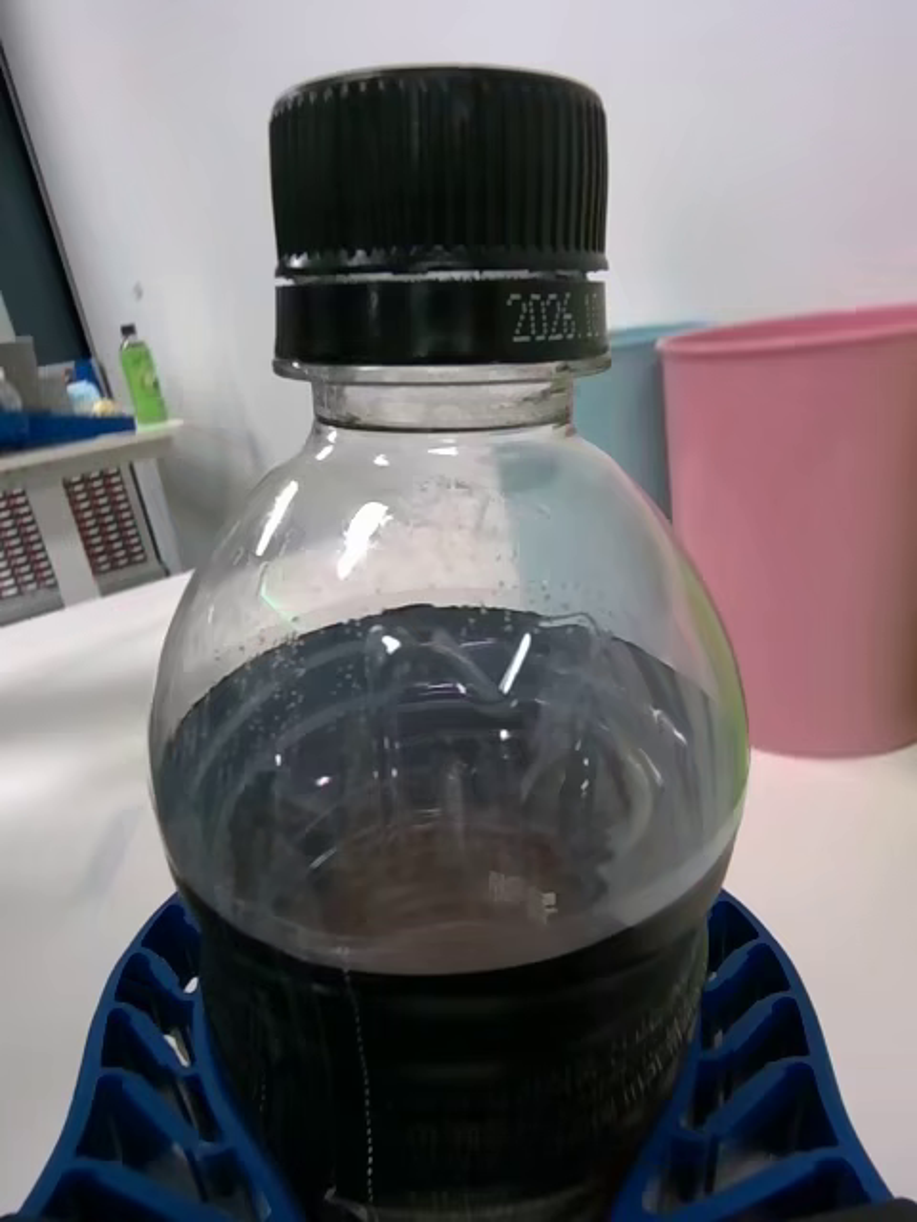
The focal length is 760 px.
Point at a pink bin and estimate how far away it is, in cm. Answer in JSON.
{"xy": [793, 478], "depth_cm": 35.6}
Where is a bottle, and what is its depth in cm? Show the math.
Position in the image: (138, 367)
Opposite edges: (129, 326), (153, 422)
Apparent span = sqrt((153 - 129)**2 + (422 - 326)**2) = 99 px
True span ~ 20.0 cm
Distance = focal length * true span / apparent span = 760 * 20.0 / 99 = 153.5 cm
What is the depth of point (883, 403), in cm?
32.9
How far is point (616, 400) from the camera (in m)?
0.47
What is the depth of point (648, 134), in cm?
55.9
